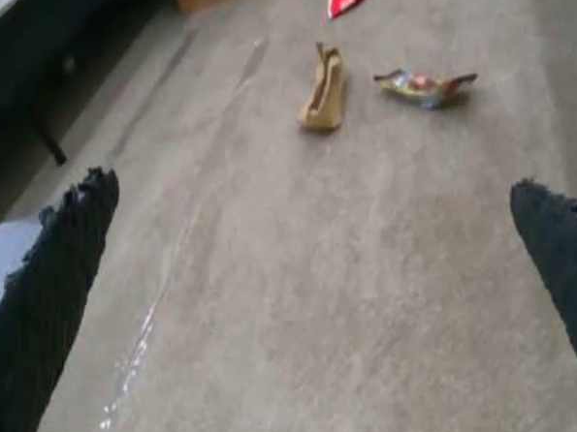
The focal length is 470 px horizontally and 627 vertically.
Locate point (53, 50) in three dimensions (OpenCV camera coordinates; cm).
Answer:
(-64.2, -34.0, 124.7)

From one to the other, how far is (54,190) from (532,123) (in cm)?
109.0

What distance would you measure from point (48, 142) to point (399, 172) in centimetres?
96.9

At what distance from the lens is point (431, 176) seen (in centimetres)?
70.8

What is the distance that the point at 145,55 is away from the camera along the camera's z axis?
5.139 ft

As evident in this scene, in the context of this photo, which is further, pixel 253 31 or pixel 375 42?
pixel 253 31

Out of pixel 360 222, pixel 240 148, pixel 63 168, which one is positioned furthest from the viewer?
pixel 63 168

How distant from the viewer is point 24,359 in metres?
0.079

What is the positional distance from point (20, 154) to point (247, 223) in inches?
38.24

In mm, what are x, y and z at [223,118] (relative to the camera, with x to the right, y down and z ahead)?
(-150, -169, 1072)

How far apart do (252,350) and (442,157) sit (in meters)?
0.359

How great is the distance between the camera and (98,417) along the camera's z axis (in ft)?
2.198

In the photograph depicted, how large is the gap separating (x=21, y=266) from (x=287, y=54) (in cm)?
111.1

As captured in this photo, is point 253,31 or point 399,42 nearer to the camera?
point 399,42

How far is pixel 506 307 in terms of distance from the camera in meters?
0.538

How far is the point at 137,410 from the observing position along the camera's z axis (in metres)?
0.653

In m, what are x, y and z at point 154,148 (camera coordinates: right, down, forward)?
(-0.323, -0.123, 1.120)

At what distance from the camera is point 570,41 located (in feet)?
2.530

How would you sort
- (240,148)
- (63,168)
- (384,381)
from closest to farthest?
(384,381), (240,148), (63,168)

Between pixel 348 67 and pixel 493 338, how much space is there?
0.593m

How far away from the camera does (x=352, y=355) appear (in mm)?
578

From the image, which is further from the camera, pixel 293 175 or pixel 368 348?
pixel 293 175

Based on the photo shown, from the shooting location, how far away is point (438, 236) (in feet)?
2.088
